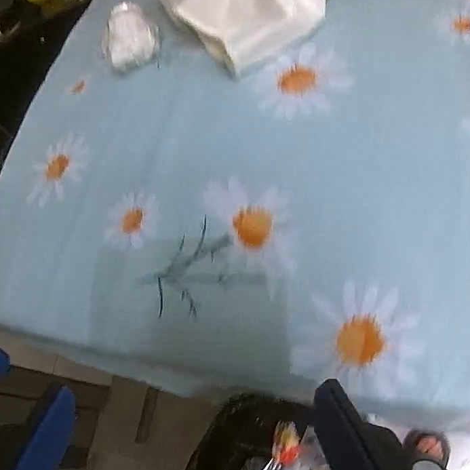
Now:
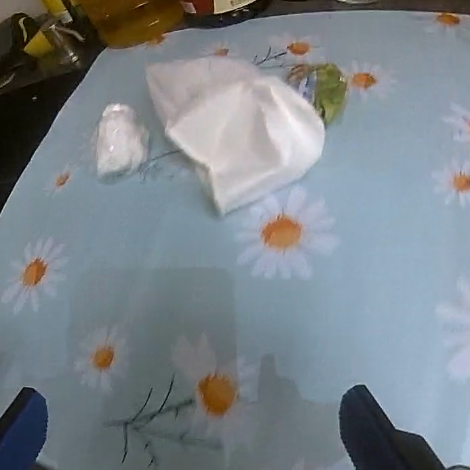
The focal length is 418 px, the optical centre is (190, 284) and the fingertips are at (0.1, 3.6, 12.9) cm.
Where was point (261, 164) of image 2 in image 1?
[268, 21]
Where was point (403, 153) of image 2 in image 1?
[403, 8]
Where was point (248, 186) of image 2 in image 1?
[259, 40]
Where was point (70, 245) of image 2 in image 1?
[90, 135]
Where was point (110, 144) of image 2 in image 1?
[121, 36]
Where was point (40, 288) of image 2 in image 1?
[64, 178]
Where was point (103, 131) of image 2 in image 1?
[113, 26]
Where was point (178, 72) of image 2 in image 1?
out of view
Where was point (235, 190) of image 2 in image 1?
[246, 44]
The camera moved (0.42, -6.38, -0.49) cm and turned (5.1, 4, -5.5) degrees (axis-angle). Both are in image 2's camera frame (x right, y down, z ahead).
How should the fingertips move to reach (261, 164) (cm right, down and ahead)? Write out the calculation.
Same point in image 1: (268, 21)
Lens distortion: too large to triangulate
Depth ≈ 23.2 cm
Right of the camera ≈ 4.1 cm
Down from the camera ≈ -6.9 cm
From the fingertips = (right, down, depth) − fingertips = (4.1, -6.9, 23.2) − (0.1, 3.6, 12.9) = (4.0, -10.5, 10.3) cm
Between the fingers? no
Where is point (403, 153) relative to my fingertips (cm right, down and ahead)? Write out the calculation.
Same point in image 1: (403, 8)
Lens distortion: too large to triangulate
Depth ≈ 22.8 cm
Right of the camera ≈ 13.4 cm
Down from the camera ≈ -8.2 cm
From the fingertips = (right, down, depth) − fingertips = (13.4, -8.2, 22.8) − (0.1, 3.6, 12.9) = (13.3, -11.8, 9.9) cm
Between the fingers? no
